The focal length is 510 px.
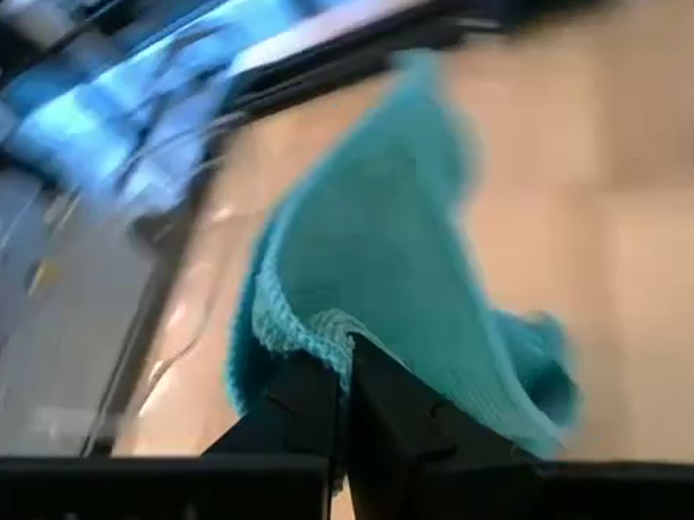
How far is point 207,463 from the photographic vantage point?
0.114ft

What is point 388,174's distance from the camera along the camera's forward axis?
14.5cm

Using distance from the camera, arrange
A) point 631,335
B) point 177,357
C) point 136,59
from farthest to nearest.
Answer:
point 136,59 → point 177,357 → point 631,335

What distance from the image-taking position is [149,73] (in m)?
3.168

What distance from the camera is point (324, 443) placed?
61mm

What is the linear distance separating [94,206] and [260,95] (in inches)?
101.20

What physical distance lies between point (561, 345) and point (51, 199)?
131.29 inches

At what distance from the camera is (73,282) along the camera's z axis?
242.0 centimetres

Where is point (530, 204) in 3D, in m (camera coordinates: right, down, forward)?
(0.122, -0.037, 0.359)

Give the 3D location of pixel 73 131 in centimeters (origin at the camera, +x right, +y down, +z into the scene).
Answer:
(-175.7, -82.5, 312.3)

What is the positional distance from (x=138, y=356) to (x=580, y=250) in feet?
1.231

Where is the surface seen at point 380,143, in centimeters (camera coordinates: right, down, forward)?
(0.9, -3.2, 14.4)

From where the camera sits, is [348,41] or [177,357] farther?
[348,41]

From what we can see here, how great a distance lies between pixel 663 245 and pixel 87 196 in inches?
123.76

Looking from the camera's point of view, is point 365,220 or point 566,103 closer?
point 365,220

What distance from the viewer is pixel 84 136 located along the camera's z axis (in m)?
3.156

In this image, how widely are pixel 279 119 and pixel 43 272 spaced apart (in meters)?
2.599

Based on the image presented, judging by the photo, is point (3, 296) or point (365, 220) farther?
point (3, 296)

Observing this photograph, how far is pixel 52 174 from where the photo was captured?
9.712ft

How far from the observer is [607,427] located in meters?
0.264

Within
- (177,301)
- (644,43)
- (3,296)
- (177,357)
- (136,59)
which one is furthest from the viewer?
(136,59)

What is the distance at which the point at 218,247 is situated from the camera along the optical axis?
505 mm

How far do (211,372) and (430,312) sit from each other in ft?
1.018
